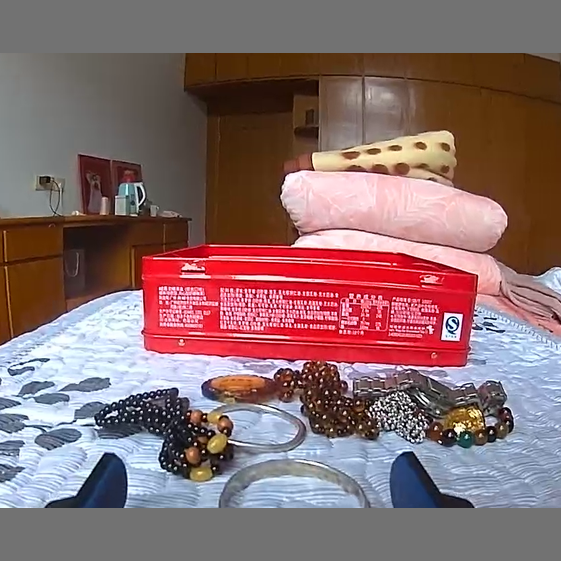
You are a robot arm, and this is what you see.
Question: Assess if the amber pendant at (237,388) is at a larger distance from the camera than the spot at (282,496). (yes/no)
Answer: yes

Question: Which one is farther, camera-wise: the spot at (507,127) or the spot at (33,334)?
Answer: the spot at (507,127)

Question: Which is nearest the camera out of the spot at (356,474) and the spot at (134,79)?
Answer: the spot at (356,474)

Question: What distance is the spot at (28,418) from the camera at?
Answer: 6.6 in

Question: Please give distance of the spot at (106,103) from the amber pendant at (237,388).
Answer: 123.5 in

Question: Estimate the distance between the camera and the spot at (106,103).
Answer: 106.7 in

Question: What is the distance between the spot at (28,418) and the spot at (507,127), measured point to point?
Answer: 154.7 in

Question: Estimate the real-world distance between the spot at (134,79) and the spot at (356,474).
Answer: 141.1 in

